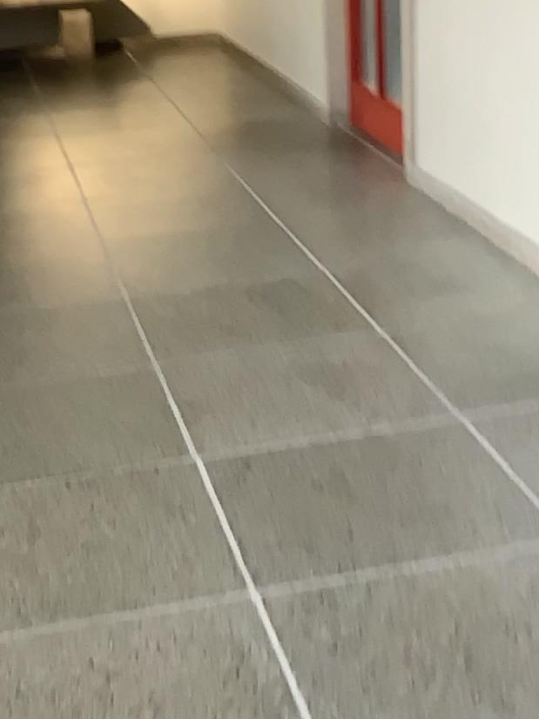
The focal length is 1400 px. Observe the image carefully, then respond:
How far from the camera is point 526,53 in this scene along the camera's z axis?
4563mm

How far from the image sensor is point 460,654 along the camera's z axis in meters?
2.60

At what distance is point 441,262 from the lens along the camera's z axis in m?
4.82

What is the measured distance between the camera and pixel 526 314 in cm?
428

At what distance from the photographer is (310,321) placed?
14.2 feet

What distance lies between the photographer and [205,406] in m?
3.75

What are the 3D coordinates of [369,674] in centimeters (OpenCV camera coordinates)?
(18, 58, 255)

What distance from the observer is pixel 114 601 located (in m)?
2.84

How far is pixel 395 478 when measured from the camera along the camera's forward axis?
3293 millimetres

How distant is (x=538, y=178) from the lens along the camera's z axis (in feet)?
15.0
